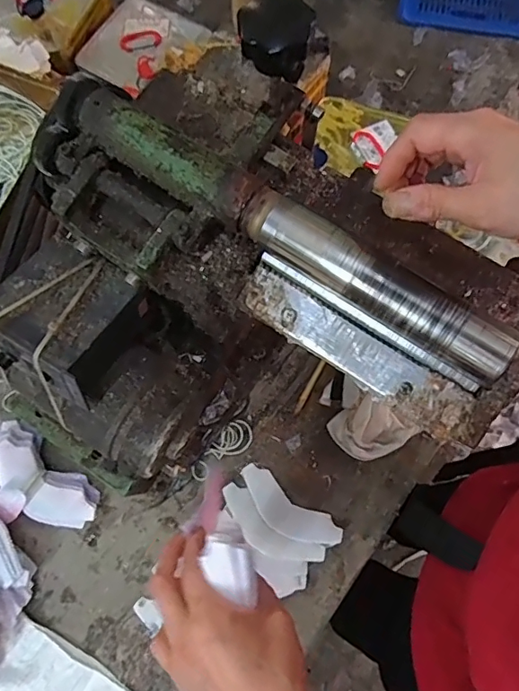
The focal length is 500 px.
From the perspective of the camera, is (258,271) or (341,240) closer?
(341,240)

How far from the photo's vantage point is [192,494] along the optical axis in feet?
1.67

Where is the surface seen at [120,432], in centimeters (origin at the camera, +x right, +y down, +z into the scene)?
(-10.5, 6.6, 37.8)

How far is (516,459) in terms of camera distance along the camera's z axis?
44.3 cm

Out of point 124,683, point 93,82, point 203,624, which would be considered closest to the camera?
point 203,624

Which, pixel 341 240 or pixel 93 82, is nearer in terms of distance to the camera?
pixel 341 240

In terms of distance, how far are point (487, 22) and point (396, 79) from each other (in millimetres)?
358

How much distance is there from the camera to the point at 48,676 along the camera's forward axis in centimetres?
47.5

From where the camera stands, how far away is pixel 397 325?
0.980ft

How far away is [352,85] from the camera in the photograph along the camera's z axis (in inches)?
58.08

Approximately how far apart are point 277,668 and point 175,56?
0.99 meters

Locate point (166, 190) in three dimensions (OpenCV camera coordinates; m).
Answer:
(-0.062, -0.104, 0.334)

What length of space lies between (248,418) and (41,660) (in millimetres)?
303

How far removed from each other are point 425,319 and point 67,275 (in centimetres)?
24.5

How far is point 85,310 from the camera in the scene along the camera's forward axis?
1.140 feet

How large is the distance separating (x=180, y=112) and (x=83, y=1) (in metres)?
1.02

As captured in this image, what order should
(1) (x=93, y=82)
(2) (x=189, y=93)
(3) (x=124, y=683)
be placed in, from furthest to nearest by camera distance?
(3) (x=124, y=683)
(2) (x=189, y=93)
(1) (x=93, y=82)

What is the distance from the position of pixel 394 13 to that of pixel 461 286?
1.62m

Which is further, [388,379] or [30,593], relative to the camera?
[30,593]

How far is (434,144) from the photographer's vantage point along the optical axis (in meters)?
0.27

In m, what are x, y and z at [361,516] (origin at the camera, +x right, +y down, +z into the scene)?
(0.103, 0.173, 0.503)

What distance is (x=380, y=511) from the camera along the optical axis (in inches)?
19.79

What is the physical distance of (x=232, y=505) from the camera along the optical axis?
511 mm
